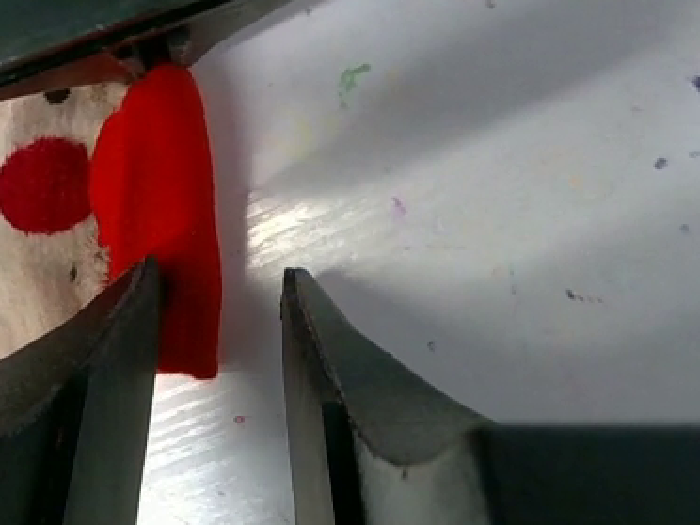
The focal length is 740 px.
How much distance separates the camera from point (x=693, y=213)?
15.2 centimetres, roughly.
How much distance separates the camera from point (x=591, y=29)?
15.3 centimetres, roughly.
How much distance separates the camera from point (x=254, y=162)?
16.3 centimetres, roughly.
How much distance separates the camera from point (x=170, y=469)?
16.8 centimetres, roughly.
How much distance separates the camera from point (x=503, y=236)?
15.7 centimetres, roughly.
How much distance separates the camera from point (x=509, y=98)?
15.6 centimetres, roughly.
